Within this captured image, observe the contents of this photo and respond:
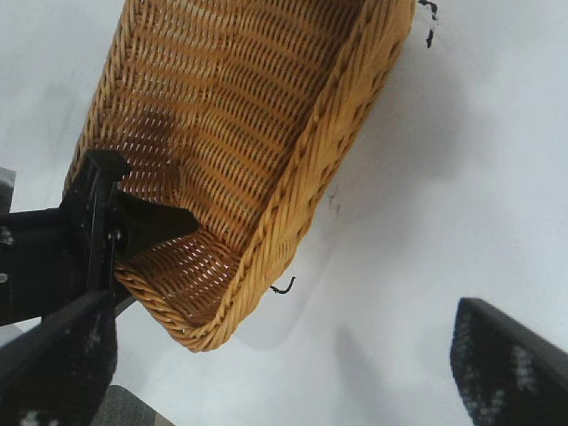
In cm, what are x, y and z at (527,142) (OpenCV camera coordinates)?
(13.3, -3.8, 26.1)

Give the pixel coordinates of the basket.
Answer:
(291, 206)

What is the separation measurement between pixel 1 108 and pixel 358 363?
51.1 centimetres

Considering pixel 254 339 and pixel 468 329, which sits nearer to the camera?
pixel 468 329

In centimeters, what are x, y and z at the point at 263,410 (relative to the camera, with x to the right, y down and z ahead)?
(-1.6, 15.6, 38.1)

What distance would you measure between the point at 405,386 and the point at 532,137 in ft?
0.560

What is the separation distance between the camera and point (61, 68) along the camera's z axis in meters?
0.500

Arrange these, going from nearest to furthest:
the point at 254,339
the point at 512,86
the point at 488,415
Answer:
1. the point at 488,415
2. the point at 512,86
3. the point at 254,339

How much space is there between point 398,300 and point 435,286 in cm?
2.7

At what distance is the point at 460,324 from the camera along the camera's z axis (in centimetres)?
11.7

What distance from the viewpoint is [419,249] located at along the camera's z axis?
29.9 centimetres

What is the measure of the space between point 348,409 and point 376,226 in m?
0.132

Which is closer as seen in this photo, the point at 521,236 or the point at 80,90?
the point at 521,236

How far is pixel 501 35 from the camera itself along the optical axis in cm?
26.5

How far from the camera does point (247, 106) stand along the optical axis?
0.360 metres

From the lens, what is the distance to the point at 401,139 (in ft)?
0.988

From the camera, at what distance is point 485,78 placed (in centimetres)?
27.1

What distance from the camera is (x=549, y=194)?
25.6 cm
